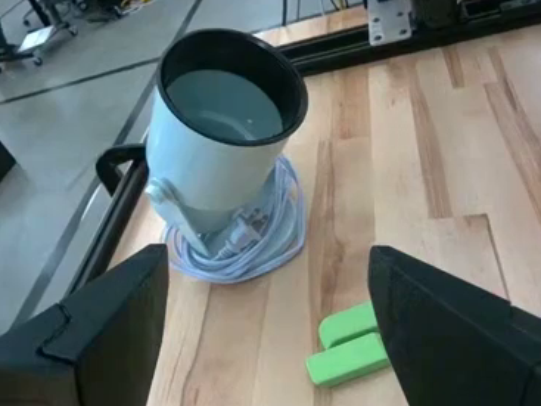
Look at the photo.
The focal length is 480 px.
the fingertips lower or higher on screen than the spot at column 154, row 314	higher
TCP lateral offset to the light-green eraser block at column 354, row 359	7.7 cm to the right
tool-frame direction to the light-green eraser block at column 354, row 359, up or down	down
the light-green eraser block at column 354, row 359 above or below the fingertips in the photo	below
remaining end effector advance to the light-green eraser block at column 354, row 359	16.6 cm
